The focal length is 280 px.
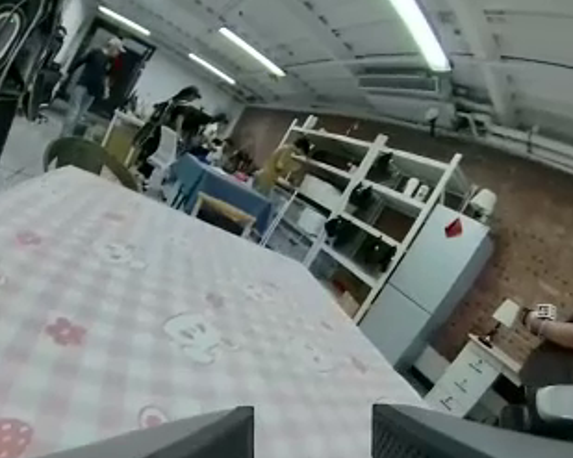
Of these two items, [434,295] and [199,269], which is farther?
[434,295]

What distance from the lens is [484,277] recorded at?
7.470 feet

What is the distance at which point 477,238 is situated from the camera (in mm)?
1929

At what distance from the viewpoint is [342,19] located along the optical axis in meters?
2.788

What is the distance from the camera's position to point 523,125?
7.842 feet

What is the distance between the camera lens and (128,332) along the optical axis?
0.815ft

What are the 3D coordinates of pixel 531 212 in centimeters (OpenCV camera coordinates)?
(230.6, -24.3, 212.7)

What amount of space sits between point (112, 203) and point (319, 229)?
8.984 feet

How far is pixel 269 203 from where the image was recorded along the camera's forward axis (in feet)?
7.216

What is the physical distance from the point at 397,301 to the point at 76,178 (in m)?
2.341

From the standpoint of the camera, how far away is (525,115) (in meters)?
2.251

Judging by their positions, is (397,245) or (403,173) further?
(403,173)

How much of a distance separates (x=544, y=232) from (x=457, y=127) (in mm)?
1547

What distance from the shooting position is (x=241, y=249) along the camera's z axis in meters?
0.741

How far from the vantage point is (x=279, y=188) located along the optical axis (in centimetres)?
403.5

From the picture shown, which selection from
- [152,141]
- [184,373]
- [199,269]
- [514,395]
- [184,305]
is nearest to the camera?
[184,373]

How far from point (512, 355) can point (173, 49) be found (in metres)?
7.626

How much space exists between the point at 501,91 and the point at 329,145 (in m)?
2.336

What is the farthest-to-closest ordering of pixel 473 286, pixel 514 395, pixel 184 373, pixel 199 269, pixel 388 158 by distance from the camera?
pixel 388 158 > pixel 473 286 > pixel 514 395 > pixel 199 269 > pixel 184 373

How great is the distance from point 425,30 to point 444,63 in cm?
35.0

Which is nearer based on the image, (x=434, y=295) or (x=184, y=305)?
(x=184, y=305)

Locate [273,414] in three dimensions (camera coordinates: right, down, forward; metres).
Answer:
(-0.016, 0.182, 0.238)

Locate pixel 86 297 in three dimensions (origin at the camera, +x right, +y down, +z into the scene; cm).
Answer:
(-21.3, 6.5, 25.8)
